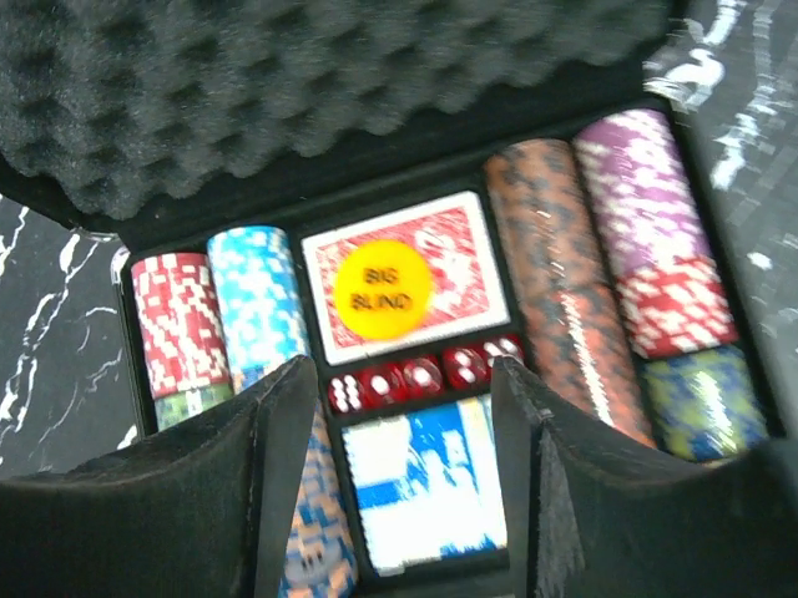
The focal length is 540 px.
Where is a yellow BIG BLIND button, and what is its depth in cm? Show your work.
Pixel: (385, 283)
Endpoints: (334, 290), (433, 290)
Size in pixels = 433 − 334 = 99 px
True size ≈ 4.8 cm
Depth = focal length × true size / size in pixels = 540 × 4.8 / 99 = 26.2 cm
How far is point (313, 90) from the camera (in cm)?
22.7
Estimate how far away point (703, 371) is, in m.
0.218
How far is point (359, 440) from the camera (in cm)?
25.7
